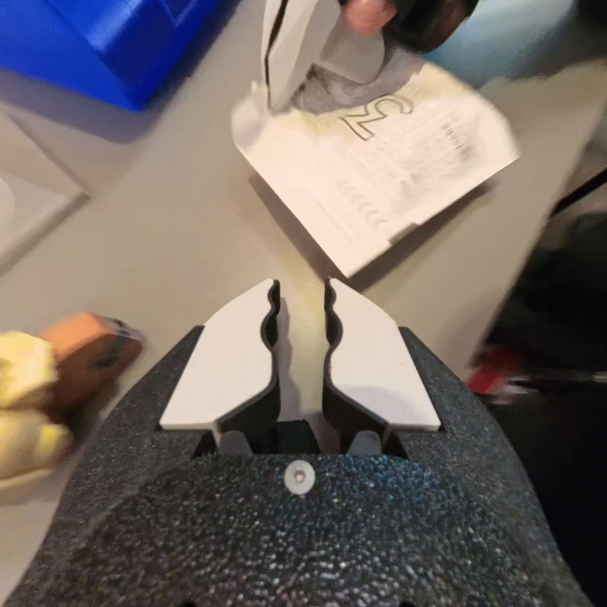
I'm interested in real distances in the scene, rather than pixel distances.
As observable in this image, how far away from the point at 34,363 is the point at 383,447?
14.7 cm

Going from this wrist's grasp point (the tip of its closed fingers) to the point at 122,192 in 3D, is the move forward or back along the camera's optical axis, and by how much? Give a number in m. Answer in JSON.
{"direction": "forward", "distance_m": 0.048}

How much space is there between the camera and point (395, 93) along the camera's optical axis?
0.148 meters

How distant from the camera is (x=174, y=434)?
60 mm

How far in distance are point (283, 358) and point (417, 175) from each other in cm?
12.5

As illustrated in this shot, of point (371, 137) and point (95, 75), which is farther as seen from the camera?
point (95, 75)

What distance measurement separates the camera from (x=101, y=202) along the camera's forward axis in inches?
7.46

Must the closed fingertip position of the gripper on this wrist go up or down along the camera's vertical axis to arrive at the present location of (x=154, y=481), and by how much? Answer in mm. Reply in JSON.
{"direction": "down", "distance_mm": 44}

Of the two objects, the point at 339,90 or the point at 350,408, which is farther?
the point at 339,90

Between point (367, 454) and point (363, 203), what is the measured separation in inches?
4.47

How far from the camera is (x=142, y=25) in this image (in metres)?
0.170

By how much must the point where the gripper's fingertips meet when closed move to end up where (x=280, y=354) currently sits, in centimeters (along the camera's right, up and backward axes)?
(-1.3, -4.1, -1.1)

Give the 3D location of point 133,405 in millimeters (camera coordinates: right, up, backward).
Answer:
(-44, -26, -66)

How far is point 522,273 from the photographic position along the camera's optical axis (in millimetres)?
160

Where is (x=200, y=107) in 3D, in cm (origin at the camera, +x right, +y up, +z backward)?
(-8.3, 15.7, -20.4)

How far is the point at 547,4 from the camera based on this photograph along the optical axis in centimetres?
19.8

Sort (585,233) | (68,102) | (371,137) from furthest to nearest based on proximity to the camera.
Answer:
1. (585,233)
2. (68,102)
3. (371,137)

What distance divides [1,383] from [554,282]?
0.287 m

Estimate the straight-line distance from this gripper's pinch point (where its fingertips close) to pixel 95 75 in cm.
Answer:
21.1

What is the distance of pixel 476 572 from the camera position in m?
0.038

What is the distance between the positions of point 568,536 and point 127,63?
0.364 m

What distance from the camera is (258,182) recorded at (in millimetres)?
184

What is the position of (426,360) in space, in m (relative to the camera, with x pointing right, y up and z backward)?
(0.038, -0.018, -0.079)

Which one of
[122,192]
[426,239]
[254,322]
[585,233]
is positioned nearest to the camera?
[254,322]

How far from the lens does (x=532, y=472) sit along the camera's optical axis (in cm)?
12.7

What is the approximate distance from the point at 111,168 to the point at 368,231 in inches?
8.09
